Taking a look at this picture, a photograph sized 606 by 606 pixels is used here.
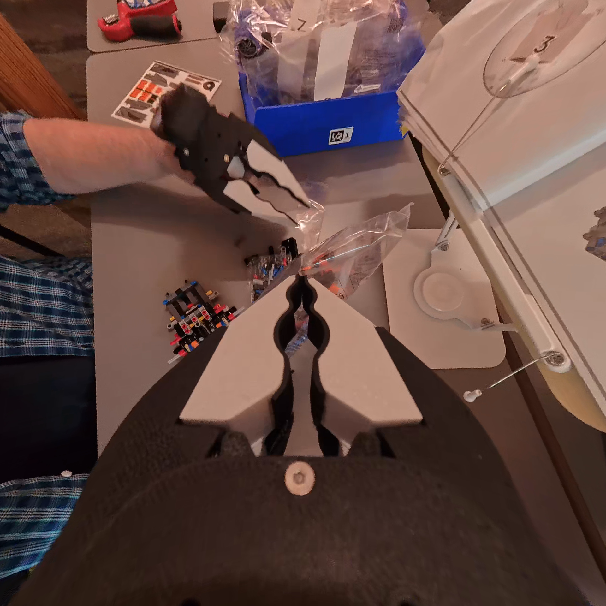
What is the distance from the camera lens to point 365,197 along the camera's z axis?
0.44m

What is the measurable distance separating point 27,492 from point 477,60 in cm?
65.6

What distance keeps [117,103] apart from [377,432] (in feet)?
2.29

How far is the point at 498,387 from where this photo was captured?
14.36 inches

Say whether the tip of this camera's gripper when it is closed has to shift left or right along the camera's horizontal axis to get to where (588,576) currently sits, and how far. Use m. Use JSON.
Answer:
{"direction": "right", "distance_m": 0.345}

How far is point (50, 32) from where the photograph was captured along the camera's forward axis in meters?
1.60

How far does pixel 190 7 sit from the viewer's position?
1.844 feet

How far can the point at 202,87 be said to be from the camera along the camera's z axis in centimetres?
50.1

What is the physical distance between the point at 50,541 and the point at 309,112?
65.0cm

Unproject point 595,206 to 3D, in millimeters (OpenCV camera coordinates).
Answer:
(218, -72, 190)

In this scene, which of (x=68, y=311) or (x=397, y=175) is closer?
(x=68, y=311)

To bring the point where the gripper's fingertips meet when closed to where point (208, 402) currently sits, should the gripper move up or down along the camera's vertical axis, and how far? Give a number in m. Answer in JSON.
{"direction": "down", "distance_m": 0.041}

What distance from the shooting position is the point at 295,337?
6.70 inches

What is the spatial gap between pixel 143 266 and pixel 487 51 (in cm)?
48.7

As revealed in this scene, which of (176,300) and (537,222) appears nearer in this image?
(537,222)

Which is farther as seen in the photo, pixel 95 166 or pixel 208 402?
pixel 95 166

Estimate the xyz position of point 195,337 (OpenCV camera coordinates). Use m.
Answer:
(-0.148, 0.047, 0.349)

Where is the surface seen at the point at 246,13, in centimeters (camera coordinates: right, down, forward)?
(-8.4, -42.8, 37.5)

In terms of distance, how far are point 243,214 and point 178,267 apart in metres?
0.14

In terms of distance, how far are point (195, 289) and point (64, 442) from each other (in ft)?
0.85

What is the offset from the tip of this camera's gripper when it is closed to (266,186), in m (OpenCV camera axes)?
(-0.064, -0.187, 0.288)

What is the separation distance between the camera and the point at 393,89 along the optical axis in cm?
37.4

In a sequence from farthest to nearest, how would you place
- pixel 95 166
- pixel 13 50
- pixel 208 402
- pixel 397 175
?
pixel 13 50, pixel 397 175, pixel 95 166, pixel 208 402

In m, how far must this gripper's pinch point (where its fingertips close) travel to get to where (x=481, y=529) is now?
0.12

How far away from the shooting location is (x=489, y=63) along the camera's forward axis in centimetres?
23.3

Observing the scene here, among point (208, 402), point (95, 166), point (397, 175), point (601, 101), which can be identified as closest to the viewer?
point (208, 402)

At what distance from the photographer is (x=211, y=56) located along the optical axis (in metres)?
0.52
